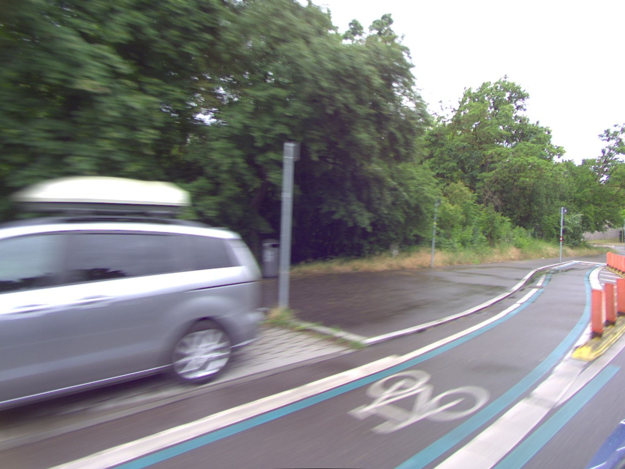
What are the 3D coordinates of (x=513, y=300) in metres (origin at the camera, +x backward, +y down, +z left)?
(-8.51, 1.41, -4.46)

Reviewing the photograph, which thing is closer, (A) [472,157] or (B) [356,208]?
(B) [356,208]

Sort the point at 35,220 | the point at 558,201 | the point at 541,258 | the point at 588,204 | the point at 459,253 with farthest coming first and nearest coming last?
the point at 588,204 → the point at 558,201 → the point at 541,258 → the point at 459,253 → the point at 35,220

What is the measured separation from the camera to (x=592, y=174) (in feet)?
103

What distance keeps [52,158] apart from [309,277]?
648 cm

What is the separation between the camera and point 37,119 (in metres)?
7.18

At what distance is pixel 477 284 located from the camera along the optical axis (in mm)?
10348

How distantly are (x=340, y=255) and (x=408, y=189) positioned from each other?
3441mm

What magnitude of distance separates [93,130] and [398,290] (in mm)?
7174

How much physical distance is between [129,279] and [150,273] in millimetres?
192

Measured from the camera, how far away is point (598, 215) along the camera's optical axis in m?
30.2

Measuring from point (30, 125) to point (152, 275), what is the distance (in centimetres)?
533

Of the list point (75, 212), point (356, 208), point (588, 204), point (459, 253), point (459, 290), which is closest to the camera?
point (75, 212)

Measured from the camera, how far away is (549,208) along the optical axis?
94.2 feet

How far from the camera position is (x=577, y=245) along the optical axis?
3040 centimetres

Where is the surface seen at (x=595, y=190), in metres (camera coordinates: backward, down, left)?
(-32.15, -3.57, -23.88)

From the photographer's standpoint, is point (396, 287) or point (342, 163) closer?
point (396, 287)

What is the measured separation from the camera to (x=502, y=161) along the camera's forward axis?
30.5 meters

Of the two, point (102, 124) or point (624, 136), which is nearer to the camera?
point (102, 124)

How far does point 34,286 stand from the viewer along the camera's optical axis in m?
3.12

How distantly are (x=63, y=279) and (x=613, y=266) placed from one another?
21471mm

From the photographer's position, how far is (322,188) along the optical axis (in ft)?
41.0

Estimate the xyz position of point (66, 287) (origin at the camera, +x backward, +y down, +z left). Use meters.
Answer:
(-3.25, 0.42, 2.02)
